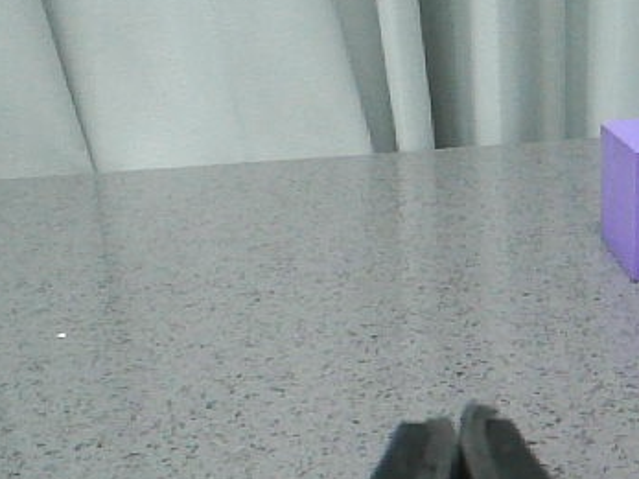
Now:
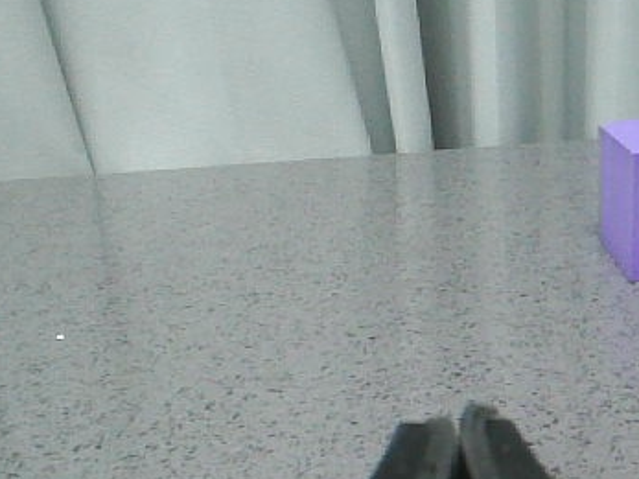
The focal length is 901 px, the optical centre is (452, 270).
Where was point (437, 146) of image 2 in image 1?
[438, 145]
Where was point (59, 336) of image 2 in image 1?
[61, 334]
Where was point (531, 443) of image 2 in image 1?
[533, 442]
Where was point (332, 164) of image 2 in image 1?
[333, 163]
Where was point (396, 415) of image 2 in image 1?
[398, 414]
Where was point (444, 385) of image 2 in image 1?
[447, 384]
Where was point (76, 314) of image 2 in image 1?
[77, 312]
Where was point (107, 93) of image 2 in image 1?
[108, 91]
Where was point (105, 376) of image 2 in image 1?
[107, 375]
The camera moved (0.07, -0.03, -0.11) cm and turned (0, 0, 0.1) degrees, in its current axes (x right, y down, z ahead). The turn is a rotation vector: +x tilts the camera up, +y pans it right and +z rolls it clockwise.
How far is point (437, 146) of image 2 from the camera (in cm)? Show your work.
In image 1: (438, 145)
Lens distortion: small
Without the rotation = (438, 145) rotated by (0, 0, -0.1) degrees = (438, 145)
Disparity in x = 438 − 437 = 1 px, too small to triangulate
Estimated depth ≈ 69.3 cm
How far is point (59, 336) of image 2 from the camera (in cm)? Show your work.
In image 1: (61, 334)
Lens distortion: small
Without the rotation = (61, 334) rotated by (0, 0, -0.1) degrees = (61, 335)
Disparity in x = 61 − 59 = 2 px, too small to triangulate
Estimated depth ≈ 38.9 cm
